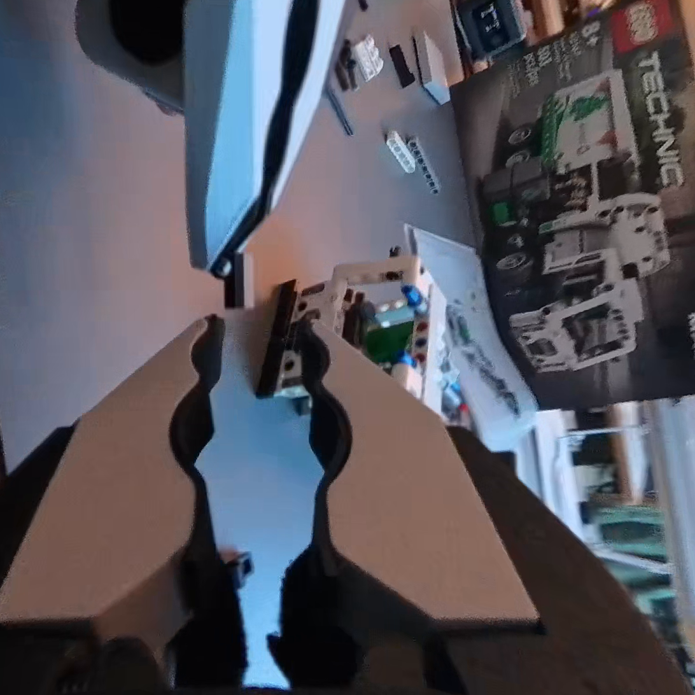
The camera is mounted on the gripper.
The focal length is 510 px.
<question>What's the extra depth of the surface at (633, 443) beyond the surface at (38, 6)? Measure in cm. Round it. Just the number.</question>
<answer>187</answer>
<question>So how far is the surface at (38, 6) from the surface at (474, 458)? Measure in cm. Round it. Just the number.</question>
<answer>19</answer>
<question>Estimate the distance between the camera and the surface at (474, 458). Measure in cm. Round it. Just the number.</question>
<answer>9</answer>
